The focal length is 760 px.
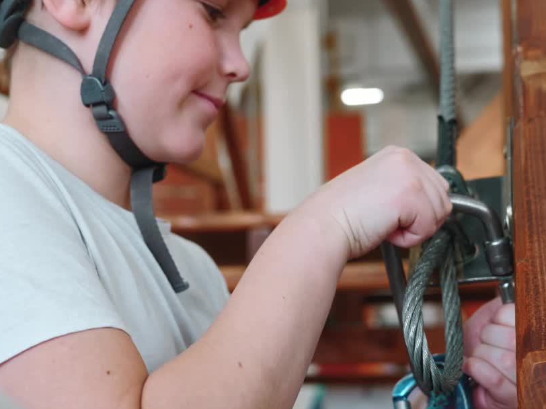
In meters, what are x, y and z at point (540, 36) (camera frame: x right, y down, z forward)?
(0.36, -0.23, 1.02)

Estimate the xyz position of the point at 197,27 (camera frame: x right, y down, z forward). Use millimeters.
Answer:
(-94, -221, 960)

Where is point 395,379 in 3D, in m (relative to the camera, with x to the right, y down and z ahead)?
(0.48, 0.69, 2.96)

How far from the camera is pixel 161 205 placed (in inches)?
512

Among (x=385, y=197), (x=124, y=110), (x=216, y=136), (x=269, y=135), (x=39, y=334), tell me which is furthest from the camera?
(x=216, y=136)

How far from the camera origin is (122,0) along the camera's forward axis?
0.94m

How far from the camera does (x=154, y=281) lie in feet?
3.43

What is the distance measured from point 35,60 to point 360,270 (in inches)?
47.8

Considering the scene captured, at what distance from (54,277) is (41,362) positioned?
9cm

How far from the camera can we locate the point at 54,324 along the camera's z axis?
71 centimetres

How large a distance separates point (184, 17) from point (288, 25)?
289cm

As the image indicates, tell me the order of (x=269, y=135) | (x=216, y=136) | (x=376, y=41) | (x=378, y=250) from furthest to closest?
1. (x=376, y=41)
2. (x=216, y=136)
3. (x=269, y=135)
4. (x=378, y=250)

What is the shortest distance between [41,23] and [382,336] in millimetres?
1648

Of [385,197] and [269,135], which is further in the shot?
[269,135]

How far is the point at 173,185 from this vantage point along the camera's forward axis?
511 inches

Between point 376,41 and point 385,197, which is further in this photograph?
point 376,41

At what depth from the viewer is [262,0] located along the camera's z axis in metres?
1.23

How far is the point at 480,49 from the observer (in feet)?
38.5

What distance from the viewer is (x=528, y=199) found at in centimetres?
80

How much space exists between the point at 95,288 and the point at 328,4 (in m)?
11.3

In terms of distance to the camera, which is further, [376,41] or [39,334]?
[376,41]

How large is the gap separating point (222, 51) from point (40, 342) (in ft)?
1.58

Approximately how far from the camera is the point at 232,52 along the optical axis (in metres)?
1.03
